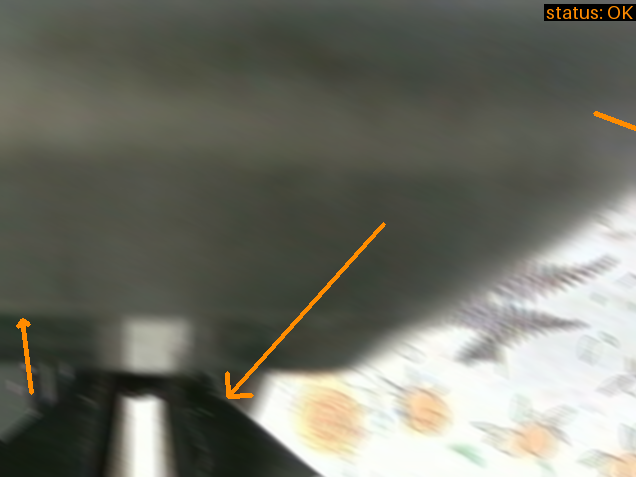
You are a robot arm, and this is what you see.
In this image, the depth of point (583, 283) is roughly 36cm.
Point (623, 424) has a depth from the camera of 36cm.
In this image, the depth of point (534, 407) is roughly 36cm.
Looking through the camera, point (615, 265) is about 36cm away.
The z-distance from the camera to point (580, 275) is 36cm.
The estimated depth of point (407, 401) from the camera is 37cm.
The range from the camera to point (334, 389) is 37cm.
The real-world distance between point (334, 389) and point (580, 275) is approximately 11cm.
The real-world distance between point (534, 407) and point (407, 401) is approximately 5cm.
